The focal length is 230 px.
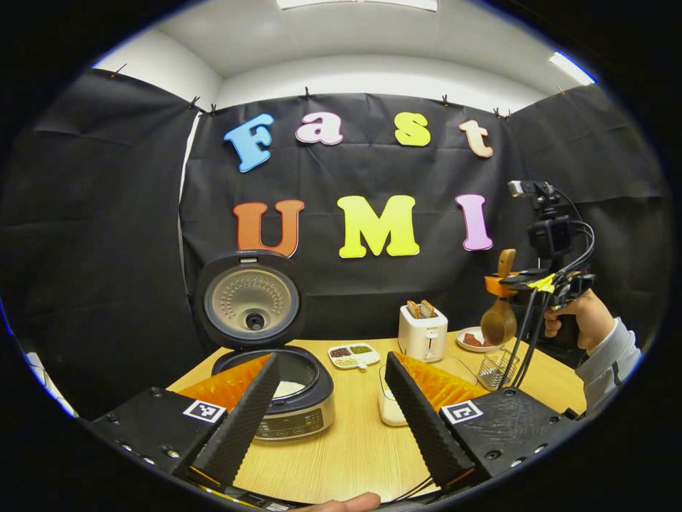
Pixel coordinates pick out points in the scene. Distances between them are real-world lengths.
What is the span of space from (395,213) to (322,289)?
461 millimetres

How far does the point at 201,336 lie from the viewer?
0.853 metres

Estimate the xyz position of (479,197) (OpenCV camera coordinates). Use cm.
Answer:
(64.1, -31.2, 88.3)

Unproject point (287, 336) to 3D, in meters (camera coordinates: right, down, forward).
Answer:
(-0.117, 0.197, 0.456)

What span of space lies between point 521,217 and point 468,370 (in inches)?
35.84

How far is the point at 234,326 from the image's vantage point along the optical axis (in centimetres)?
41.9

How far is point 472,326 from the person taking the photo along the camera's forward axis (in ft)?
2.982

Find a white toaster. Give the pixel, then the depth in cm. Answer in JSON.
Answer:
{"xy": [423, 334], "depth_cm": 55.1}

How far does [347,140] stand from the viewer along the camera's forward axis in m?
0.916

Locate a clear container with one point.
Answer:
(389,409)

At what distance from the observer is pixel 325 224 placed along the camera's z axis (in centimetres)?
90.6

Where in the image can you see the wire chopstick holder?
[498,368]

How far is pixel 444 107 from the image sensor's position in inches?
34.54

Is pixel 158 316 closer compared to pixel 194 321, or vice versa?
pixel 158 316

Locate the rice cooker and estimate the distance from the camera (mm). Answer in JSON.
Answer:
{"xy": [293, 398], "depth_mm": 285}

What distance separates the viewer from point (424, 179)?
0.906 meters

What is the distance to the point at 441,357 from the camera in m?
0.557

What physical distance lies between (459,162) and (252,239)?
1.013 m

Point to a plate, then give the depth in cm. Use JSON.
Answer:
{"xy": [472, 340], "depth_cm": 63.0}

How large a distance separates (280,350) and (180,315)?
2.148 feet

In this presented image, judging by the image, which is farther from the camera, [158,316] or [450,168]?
[450,168]

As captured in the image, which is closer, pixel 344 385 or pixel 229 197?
pixel 344 385
